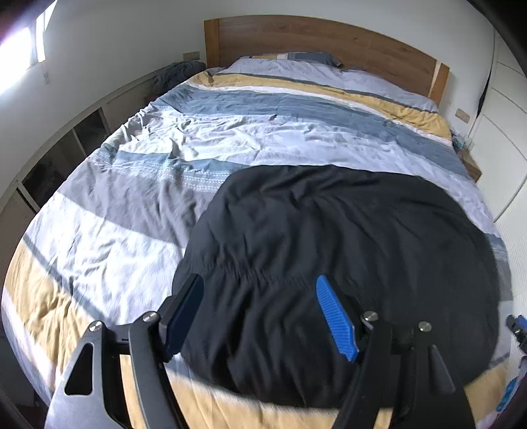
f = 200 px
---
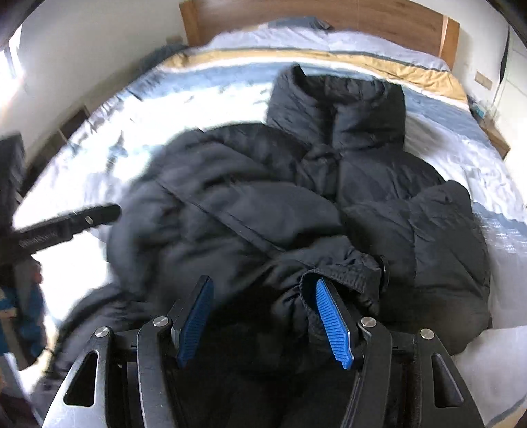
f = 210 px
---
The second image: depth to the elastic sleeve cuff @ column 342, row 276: 11.0 centimeters
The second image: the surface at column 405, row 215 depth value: 17.4 centimeters
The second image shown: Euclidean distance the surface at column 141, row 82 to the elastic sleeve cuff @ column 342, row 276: 118.3 centimeters
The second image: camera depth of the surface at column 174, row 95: 65.4 centimeters
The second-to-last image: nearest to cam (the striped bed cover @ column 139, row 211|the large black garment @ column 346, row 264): The large black garment
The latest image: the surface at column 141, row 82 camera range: 78.6 centimeters
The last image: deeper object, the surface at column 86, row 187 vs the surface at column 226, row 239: The surface at column 86, row 187
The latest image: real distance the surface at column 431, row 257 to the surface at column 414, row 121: 49.2 centimeters
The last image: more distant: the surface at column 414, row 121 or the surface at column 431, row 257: The surface at column 414, row 121
